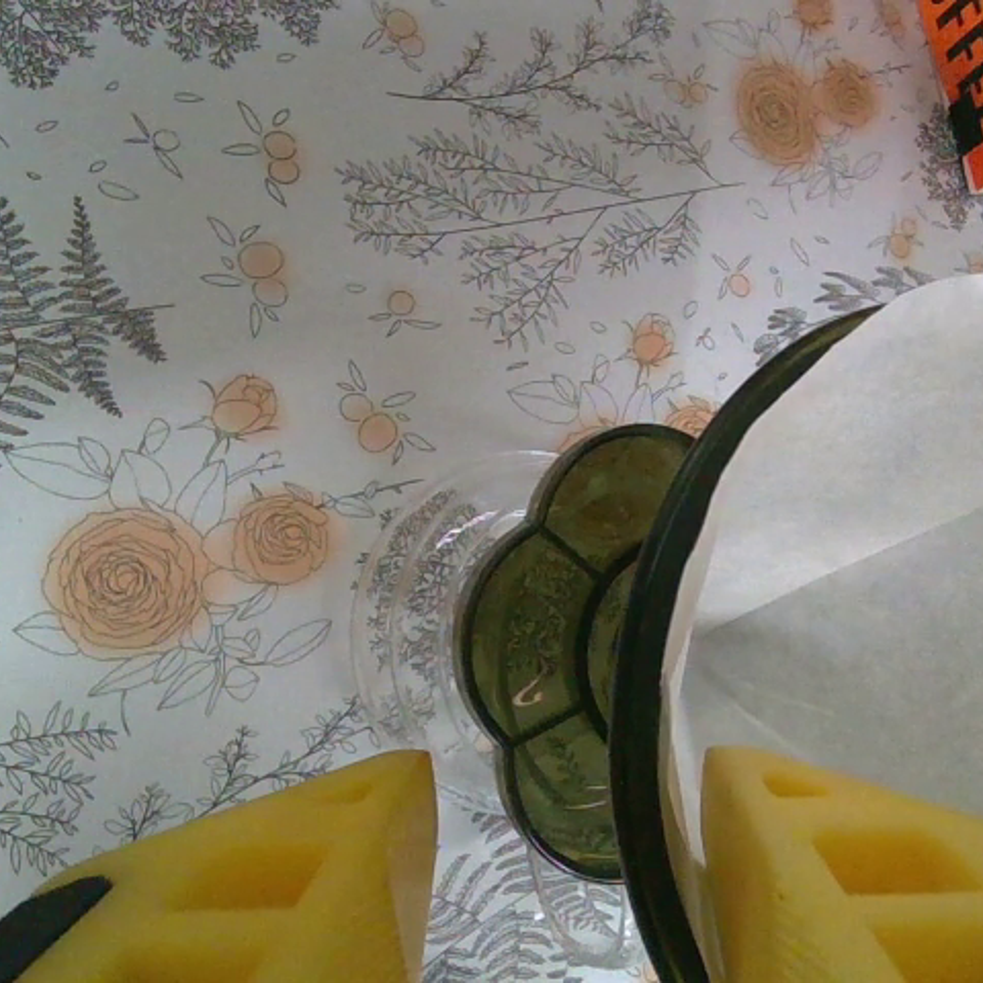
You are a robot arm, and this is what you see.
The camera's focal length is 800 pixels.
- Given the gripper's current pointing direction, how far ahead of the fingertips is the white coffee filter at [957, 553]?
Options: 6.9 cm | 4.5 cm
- 4.5 cm
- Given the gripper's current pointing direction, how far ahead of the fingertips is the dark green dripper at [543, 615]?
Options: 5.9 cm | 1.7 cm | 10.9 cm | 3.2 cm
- 5.9 cm
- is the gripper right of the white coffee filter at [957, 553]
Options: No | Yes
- No
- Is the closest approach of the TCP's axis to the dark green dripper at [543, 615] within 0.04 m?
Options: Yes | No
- Yes
